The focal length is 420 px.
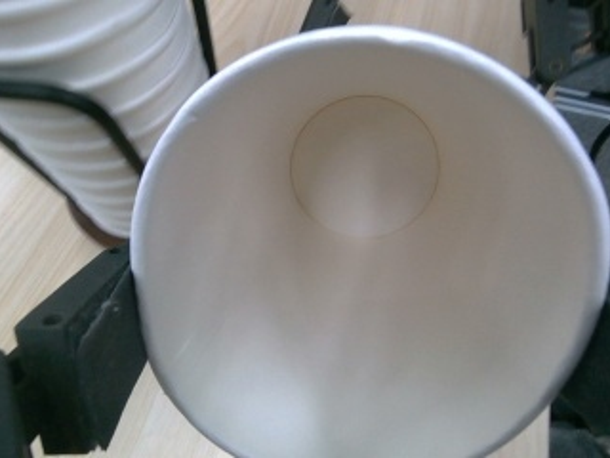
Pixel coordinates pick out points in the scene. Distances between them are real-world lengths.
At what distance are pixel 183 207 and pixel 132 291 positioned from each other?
19mm

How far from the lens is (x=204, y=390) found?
0.284ft

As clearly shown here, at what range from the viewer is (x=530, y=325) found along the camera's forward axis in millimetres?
82

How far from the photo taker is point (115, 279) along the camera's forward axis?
7.3 centimetres

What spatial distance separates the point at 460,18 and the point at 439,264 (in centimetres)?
31.5

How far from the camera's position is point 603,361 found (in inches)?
2.76

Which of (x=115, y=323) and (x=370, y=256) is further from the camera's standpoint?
(x=370, y=256)

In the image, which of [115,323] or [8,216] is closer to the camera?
[115,323]

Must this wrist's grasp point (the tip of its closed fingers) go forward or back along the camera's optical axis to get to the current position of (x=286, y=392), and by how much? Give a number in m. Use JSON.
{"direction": "back", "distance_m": 0.019}

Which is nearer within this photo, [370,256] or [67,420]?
[67,420]

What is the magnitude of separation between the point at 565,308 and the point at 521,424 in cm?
2.4

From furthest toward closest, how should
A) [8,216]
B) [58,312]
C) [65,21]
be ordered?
1. [8,216]
2. [65,21]
3. [58,312]

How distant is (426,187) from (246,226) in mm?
56

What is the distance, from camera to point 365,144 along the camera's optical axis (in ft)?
0.40

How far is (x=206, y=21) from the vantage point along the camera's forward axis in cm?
18.5

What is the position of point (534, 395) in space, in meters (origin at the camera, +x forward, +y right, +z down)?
(0.078, 0.043, 0.031)

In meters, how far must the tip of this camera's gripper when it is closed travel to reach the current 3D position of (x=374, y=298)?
0.02

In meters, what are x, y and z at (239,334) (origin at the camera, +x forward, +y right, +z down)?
(0.097, -0.016, 0.025)

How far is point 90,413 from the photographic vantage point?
64 millimetres

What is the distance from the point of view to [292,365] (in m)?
0.10

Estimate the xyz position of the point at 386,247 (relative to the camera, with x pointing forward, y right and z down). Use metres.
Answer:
(0.128, 0.025, 0.006)

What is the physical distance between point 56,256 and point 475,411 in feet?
0.76

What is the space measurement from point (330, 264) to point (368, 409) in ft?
0.14

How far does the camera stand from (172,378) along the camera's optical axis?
0.08 m

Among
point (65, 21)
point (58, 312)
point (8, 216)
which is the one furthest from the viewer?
point (8, 216)

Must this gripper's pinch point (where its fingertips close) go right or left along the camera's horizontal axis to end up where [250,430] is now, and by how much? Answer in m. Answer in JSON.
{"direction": "left", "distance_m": 0.018}

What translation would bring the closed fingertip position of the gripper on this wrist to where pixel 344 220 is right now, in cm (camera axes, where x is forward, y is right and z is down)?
(2.0, 0.6, -1.0)
